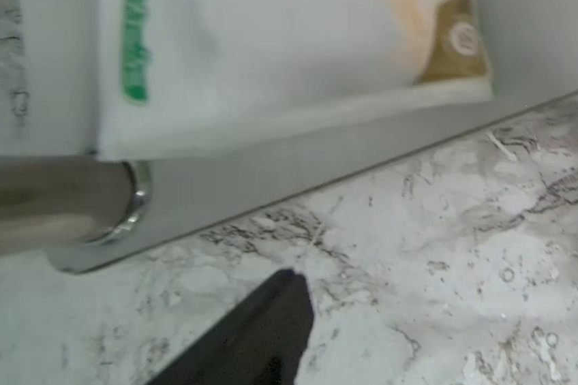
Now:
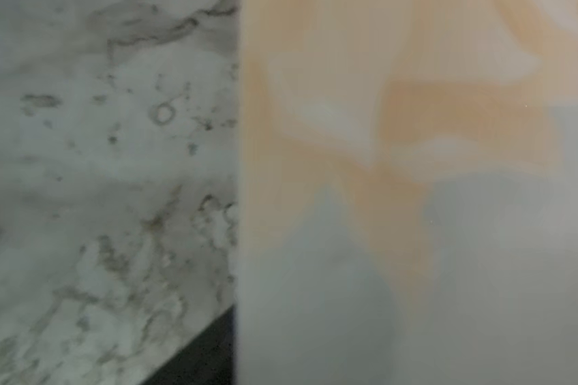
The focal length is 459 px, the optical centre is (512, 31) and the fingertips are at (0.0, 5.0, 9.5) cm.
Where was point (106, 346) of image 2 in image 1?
out of view
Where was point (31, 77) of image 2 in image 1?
[431, 250]
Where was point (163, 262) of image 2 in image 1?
[512, 369]
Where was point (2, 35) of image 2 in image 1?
[413, 224]
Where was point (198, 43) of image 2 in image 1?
[525, 231]
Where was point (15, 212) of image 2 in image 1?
[427, 334]
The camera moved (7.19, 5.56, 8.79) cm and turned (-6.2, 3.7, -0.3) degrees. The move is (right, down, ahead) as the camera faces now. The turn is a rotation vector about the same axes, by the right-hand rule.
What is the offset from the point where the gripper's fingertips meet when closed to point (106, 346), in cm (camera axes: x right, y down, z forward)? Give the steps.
Match in image 1: out of view, so can't triangulate
Estimated depth ~ 10.9 cm
Right of the camera ~ -9.7 cm
Down from the camera ~ 7.0 cm
Offset = (right, down, depth) - fingertips = (-9.7, 7.0, 10.9) - (0.0, 5.0, 9.5) = (-9.7, 2.0, 1.4) cm
Between the fingers? no
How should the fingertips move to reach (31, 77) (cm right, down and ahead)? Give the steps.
Match in image 1: (431, 250)
Lens distortion: small
With the camera's turn undone = (431, 250) rotated by (6.2, -3.7, 0.3) degrees = (403, 194)
Parallax in x = 403 - 31 = 372 px
Pixels from centre = 403 - 512 = -109 px
Depth = (focal length * move right - pixels from centre * move ahead) / parallax = (459 * 7.19 - (-109) * 8.79) / 372 = (3300.21 - (-958.11)) / 372 = 4258.32 / 372 = 11.4 cm
Right of the camera = (x - centre x) * depth / focal length = (31 - 512) * 11.4 / 459 = -11.9 cm
Down from the camera = (y - centre y) * depth / focal length = (77 - 31) * 11.4 / 459 = 1.1 cm
Offset = (right, down, depth) - fingertips = (-11.9, 1.1, 11.4) - (0.0, 5.0, 9.5) = (-11.9, -3.9, 1.9) cm
Between the fingers? no
